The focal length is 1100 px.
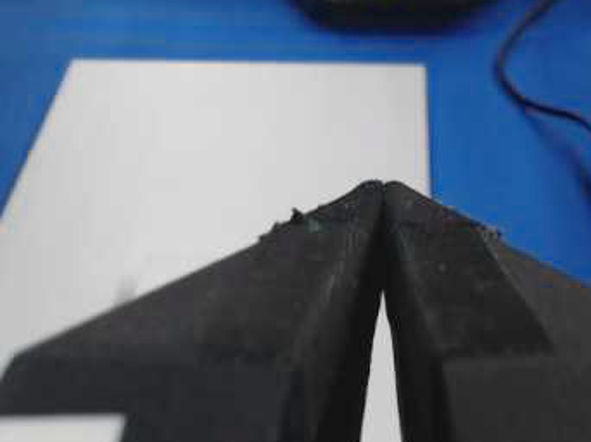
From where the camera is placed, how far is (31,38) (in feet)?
2.220

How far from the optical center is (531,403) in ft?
0.236

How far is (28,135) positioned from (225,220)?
0.136m

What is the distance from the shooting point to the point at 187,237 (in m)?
0.514

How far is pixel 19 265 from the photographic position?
1.653 feet

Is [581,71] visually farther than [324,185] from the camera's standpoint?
Yes

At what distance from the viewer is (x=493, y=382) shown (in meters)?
0.074

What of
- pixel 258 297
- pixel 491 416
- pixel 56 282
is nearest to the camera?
pixel 491 416

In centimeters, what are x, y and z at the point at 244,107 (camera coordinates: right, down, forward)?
(-2.8, -6.2, 60.2)

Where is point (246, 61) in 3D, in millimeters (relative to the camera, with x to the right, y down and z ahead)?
(-29, -94, 645)

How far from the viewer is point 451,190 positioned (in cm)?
53.8

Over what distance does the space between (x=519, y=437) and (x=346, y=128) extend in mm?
517

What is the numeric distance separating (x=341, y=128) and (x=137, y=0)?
203mm

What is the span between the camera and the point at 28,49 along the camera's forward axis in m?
0.667

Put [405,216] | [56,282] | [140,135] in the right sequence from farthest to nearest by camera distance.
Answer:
1. [140,135]
2. [56,282]
3. [405,216]

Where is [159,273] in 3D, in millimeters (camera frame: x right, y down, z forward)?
(-60, 23, 494)

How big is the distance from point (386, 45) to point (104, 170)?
7.64 inches

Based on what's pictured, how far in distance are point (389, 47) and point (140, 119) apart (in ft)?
0.518

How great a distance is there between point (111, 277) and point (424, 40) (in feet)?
0.871

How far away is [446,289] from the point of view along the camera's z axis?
0.334ft

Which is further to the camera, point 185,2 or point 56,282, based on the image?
point 185,2

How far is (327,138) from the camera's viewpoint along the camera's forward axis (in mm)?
575

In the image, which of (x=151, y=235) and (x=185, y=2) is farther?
(x=185, y=2)
